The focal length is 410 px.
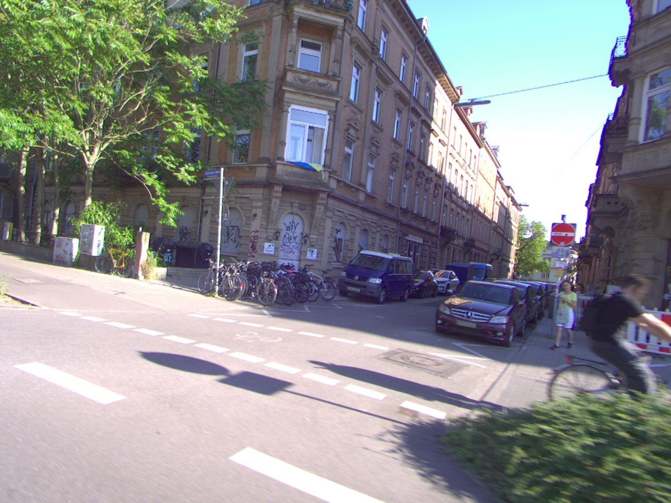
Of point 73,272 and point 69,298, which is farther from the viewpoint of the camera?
point 73,272

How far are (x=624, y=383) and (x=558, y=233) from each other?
25.2 ft

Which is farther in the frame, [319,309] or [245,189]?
[245,189]

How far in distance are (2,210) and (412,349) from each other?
1435 inches

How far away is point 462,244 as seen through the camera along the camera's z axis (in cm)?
4555

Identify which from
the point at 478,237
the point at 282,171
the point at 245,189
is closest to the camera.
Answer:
the point at 282,171

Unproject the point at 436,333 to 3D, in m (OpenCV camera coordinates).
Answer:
(2.52, 1.99, 10.49)

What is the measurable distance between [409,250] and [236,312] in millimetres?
22349

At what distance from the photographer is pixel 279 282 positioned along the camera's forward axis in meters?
12.3

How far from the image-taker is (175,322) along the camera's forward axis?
7.91 meters

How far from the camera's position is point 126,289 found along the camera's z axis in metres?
11.5

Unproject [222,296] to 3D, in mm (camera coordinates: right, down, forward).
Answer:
(-3446, 1326, 12402)

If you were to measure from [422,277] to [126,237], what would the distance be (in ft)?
47.9

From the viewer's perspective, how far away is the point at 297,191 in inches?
735

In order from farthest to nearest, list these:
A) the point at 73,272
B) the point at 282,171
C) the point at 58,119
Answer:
1. the point at 282,171
2. the point at 73,272
3. the point at 58,119

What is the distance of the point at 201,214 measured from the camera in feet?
67.4

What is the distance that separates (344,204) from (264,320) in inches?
473

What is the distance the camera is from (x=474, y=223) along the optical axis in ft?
167

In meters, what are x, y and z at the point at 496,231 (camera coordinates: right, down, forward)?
(24.37, -2.97, 64.36)

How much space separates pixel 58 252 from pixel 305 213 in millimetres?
10093

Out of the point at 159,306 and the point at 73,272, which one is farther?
the point at 73,272

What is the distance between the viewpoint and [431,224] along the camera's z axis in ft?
113

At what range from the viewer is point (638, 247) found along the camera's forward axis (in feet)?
45.2
